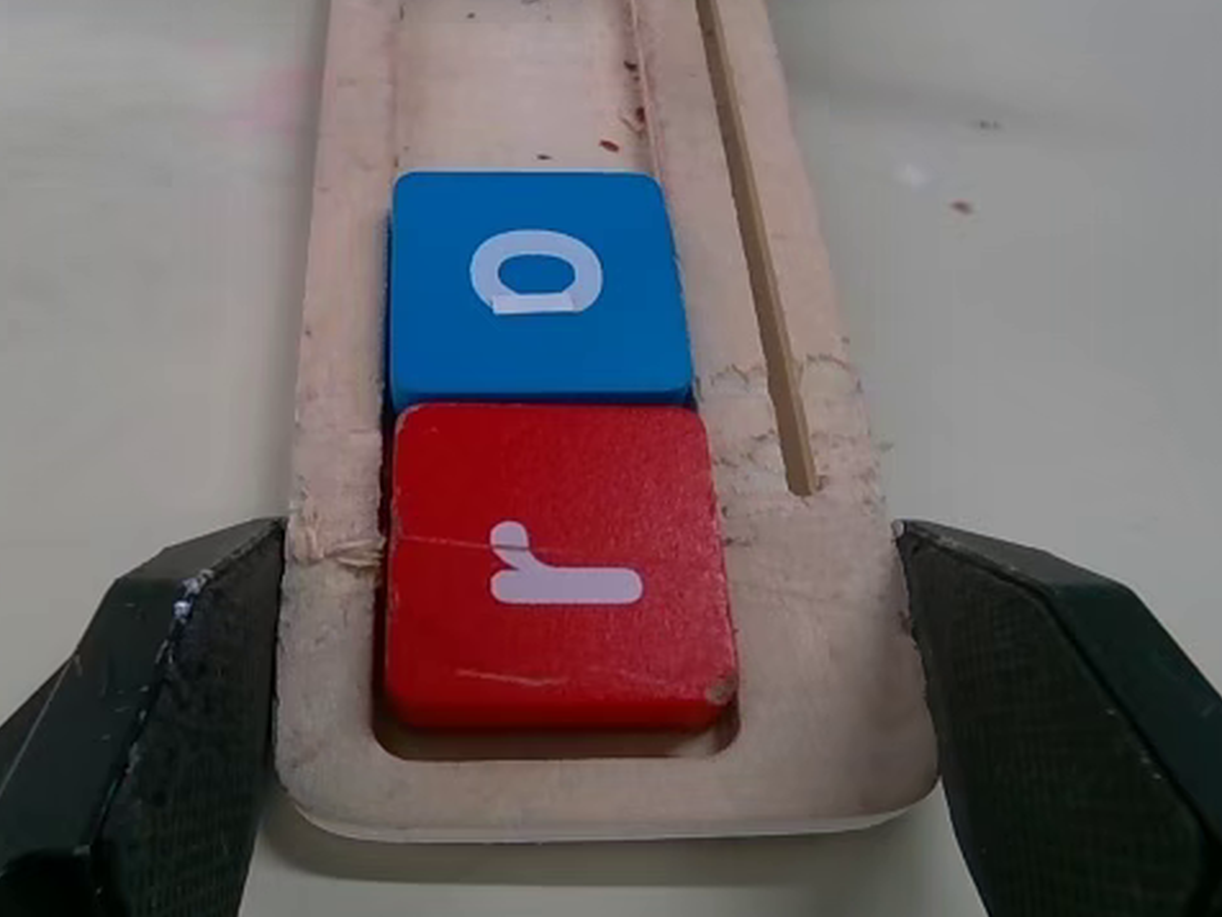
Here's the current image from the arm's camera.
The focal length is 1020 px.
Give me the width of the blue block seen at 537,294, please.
My estimate is 3.1cm.
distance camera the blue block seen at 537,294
10.7cm, roughly.
